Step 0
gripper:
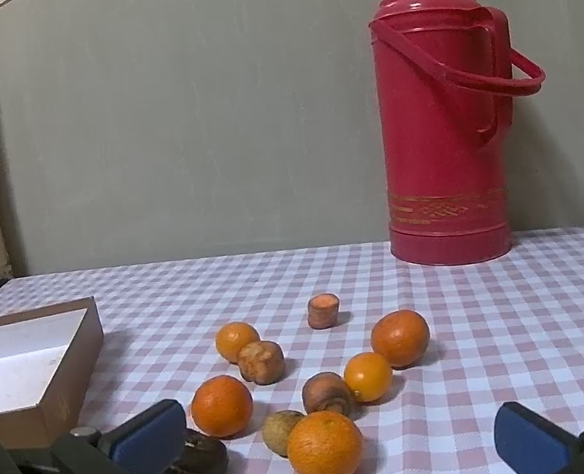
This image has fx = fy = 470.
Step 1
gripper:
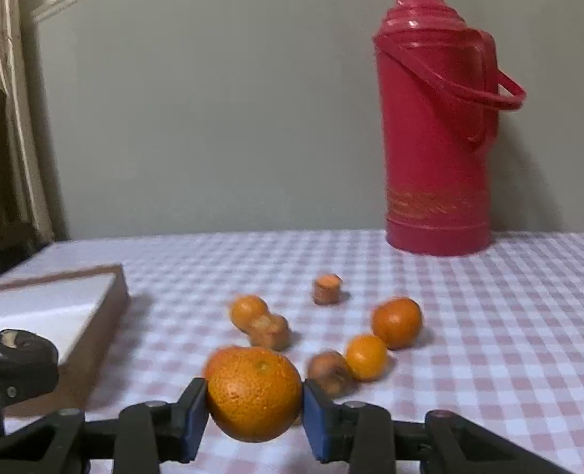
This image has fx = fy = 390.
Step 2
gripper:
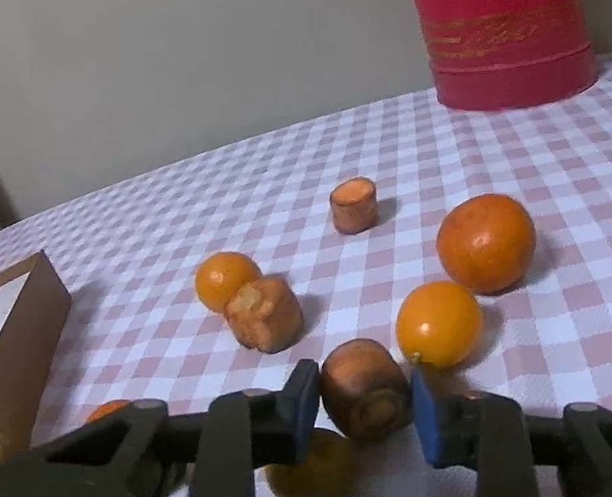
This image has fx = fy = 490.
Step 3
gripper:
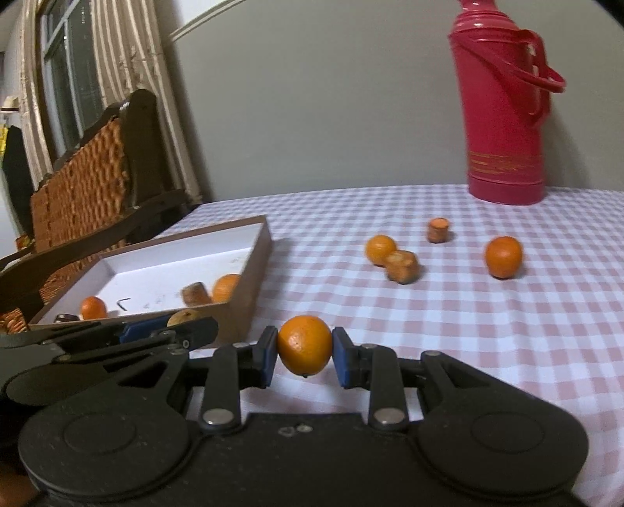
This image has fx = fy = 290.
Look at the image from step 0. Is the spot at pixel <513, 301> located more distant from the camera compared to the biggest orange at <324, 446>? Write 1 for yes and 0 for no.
1
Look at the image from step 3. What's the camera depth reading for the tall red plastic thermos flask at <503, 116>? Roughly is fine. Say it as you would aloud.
thirty-two centimetres
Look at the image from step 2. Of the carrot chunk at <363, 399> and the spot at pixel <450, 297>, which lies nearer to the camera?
the carrot chunk at <363, 399>
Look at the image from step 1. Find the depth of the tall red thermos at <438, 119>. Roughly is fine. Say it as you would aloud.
forty-four centimetres
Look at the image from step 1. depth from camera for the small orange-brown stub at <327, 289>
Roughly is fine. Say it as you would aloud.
thirty-seven centimetres
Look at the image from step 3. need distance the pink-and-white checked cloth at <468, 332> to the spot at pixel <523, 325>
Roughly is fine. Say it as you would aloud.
five centimetres
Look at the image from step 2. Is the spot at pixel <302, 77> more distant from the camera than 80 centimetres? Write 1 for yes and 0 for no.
0
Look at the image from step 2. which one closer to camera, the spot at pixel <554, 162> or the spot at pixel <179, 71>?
the spot at pixel <554, 162>
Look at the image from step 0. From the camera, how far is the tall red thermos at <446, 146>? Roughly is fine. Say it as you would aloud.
forty-nine centimetres
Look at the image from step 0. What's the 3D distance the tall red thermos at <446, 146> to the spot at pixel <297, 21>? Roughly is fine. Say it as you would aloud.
thirty centimetres
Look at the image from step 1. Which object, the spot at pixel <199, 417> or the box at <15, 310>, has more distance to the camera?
the box at <15, 310>
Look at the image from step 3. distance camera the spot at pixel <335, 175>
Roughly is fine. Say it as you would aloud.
sixty-four centimetres
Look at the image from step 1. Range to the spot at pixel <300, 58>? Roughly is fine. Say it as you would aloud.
sixty centimetres
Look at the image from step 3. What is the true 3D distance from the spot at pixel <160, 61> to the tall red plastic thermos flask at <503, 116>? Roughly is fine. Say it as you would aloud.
eighty-five centimetres
